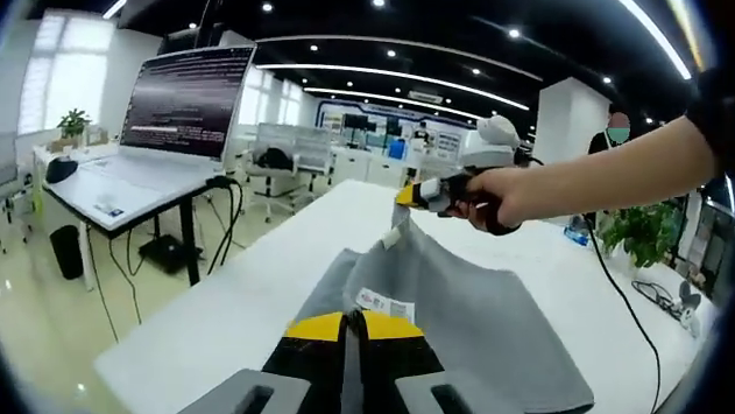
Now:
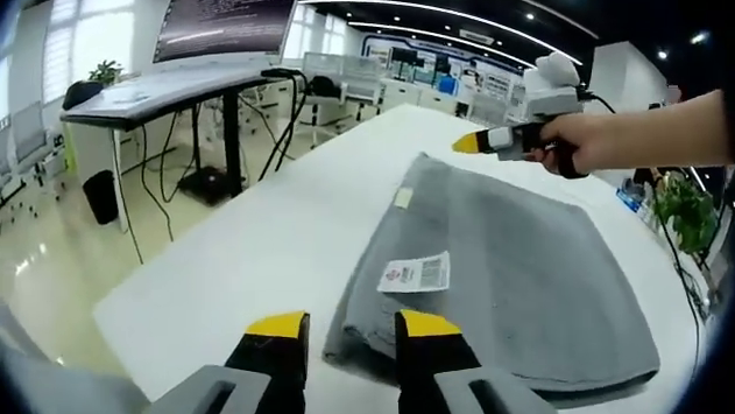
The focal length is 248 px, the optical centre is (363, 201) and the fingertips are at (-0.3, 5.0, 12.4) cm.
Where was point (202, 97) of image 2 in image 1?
[160, 208]
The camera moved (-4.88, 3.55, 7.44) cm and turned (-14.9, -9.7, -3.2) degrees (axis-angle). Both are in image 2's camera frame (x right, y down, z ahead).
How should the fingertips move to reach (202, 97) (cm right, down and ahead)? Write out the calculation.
Same point in image 1: (160, 208)
Lens distortion: too large to triangulate
Estimated depth ≈ 19.5 cm
Right of the camera ≈ -16.3 cm
Down from the camera ≈ -10.5 cm
Offset = (right, down, depth) − fingertips = (-16.3, -10.5, 19.5) − (-0.3, 5.0, 12.4) = (-16.0, -15.5, 7.1) cm
Between the fingers? no
